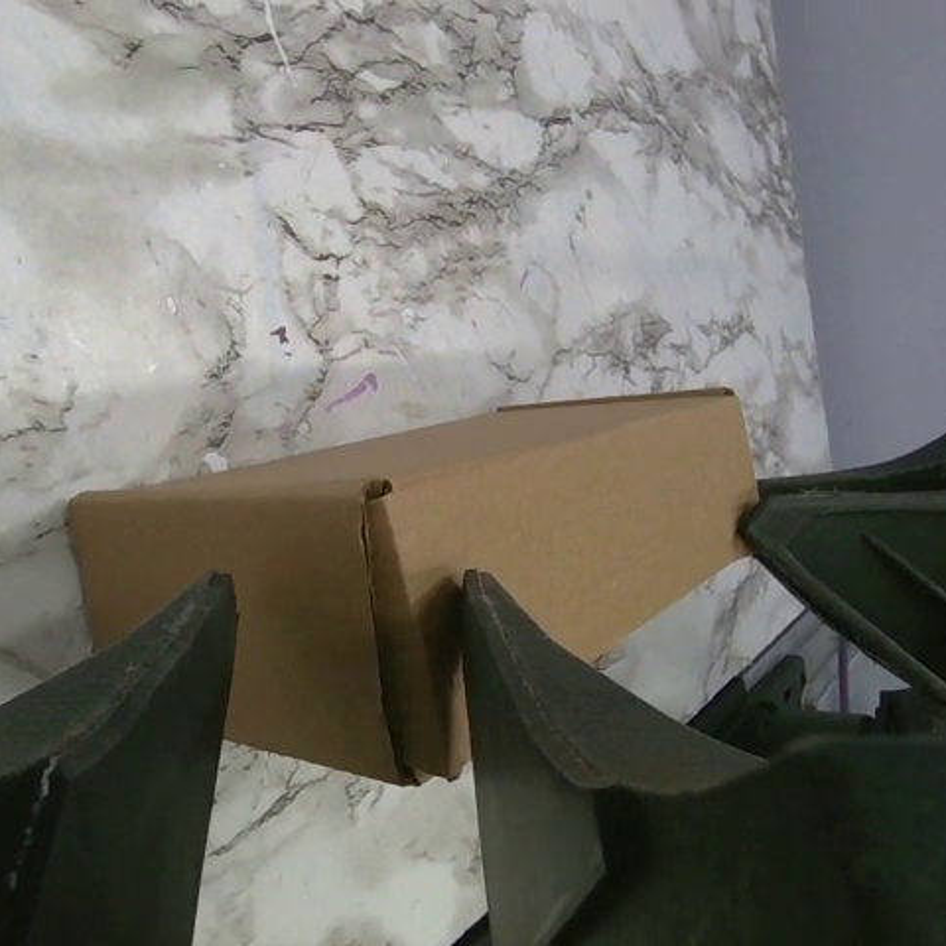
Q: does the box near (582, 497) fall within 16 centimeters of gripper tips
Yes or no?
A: yes
